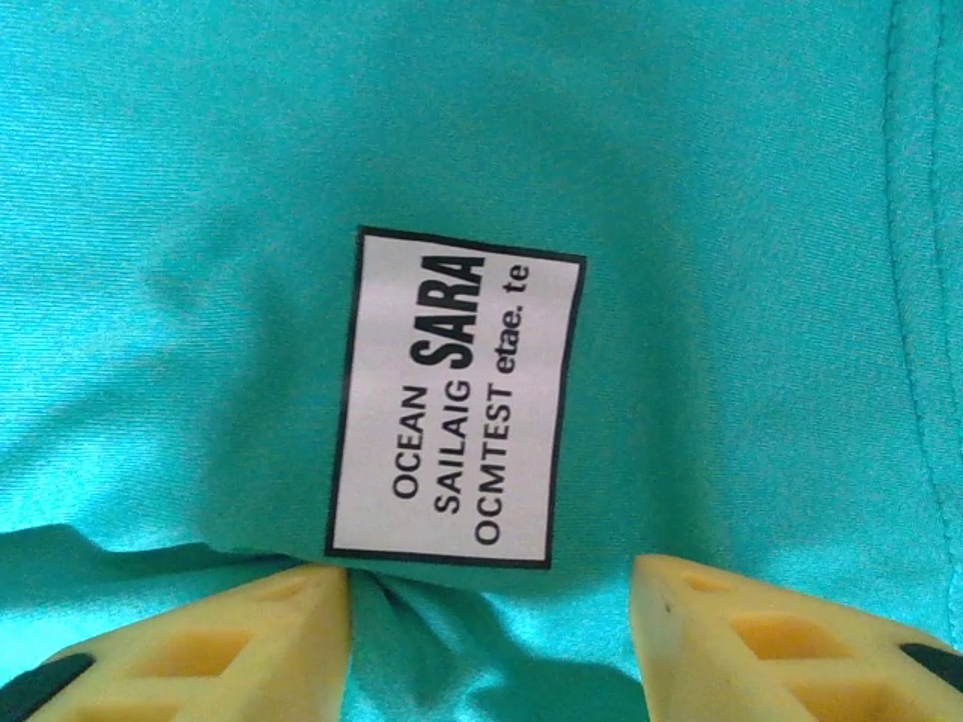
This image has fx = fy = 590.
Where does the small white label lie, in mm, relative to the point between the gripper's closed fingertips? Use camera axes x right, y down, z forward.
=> (-5, -41, -3)
